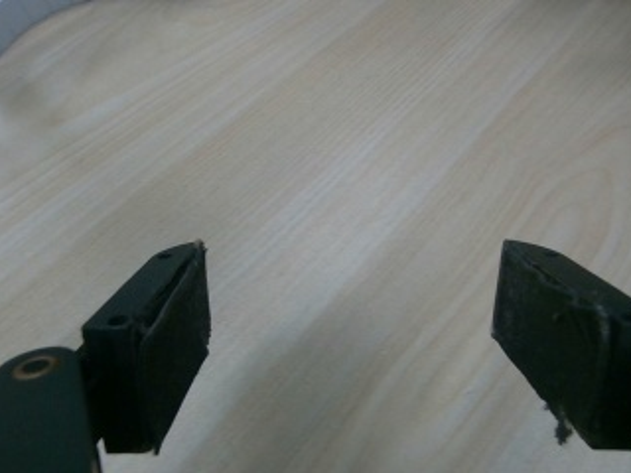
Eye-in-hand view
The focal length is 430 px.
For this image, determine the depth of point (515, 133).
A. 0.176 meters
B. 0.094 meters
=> A.
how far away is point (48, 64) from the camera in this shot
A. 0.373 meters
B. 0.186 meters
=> B.
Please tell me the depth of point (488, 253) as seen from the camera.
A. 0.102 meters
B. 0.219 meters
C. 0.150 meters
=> C.
